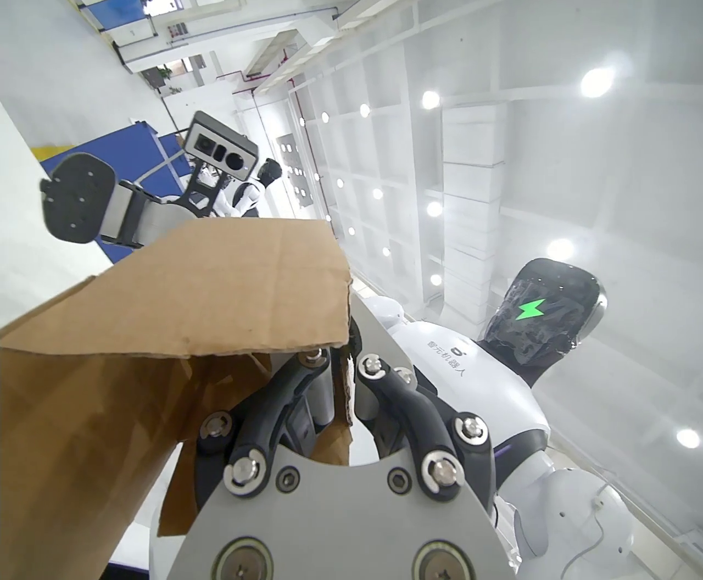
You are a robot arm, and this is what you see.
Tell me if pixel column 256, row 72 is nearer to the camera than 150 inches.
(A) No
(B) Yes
(A)
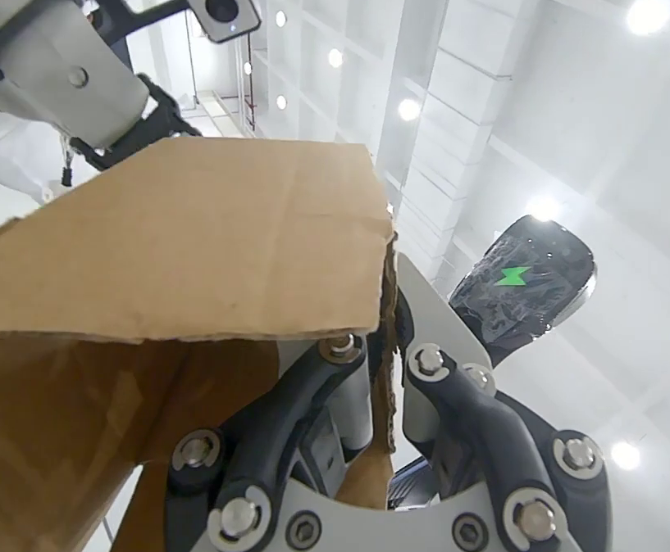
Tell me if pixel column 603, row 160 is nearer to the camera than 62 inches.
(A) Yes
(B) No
(B)
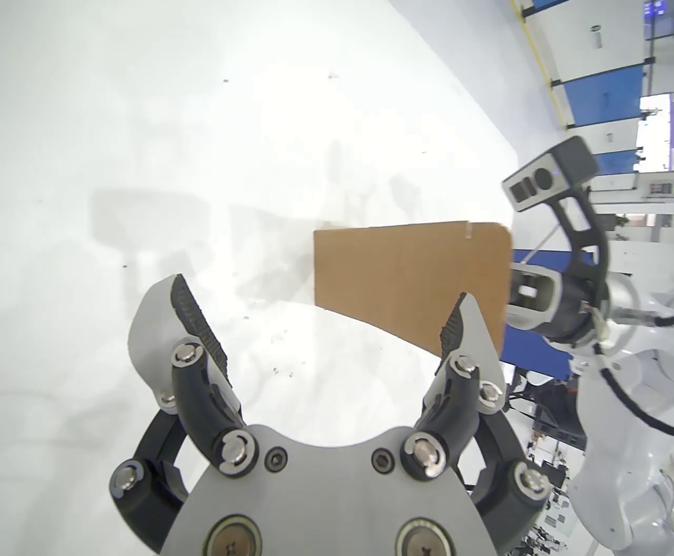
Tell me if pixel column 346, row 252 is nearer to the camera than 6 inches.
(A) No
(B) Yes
(A)
